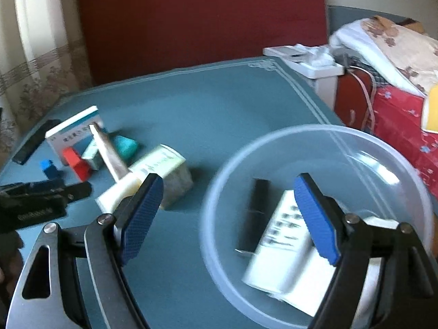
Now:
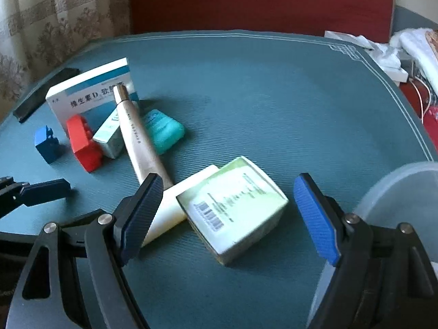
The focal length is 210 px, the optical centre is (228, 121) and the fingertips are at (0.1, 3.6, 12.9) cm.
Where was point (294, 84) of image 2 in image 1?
[214, 102]
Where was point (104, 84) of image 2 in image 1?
[83, 124]
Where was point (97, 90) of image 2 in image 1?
[79, 129]
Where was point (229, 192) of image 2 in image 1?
[154, 161]
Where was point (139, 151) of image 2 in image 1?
[112, 159]
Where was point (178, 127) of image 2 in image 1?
[134, 143]
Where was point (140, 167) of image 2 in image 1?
[114, 168]
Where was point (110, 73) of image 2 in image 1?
[86, 117]
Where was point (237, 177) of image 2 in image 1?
[159, 154]
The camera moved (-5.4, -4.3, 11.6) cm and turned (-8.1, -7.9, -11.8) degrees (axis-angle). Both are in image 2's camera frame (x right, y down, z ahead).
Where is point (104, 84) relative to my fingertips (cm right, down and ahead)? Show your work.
In image 1: (83, 124)
Lens distortion: too large to triangulate
Depth ≈ 20.5 cm
Right of the camera ≈ -13.9 cm
Down from the camera ≈ -4.1 cm
Offset = (right, down, depth) − fingertips = (-13.9, -4.1, 20.5) − (0.1, 3.6, 12.9) = (-14.0, -7.7, 7.6) cm
Between the fingers? no
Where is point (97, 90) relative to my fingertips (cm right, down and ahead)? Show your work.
In image 1: (79, 129)
Lens distortion: too large to triangulate
Depth ≈ 20.4 cm
Right of the camera ≈ -14.8 cm
Down from the camera ≈ -3.4 cm
Offset = (right, down, depth) − fingertips = (-14.8, -3.4, 20.4) − (0.1, 3.6, 12.9) = (-14.9, -7.0, 7.5) cm
Between the fingers? no
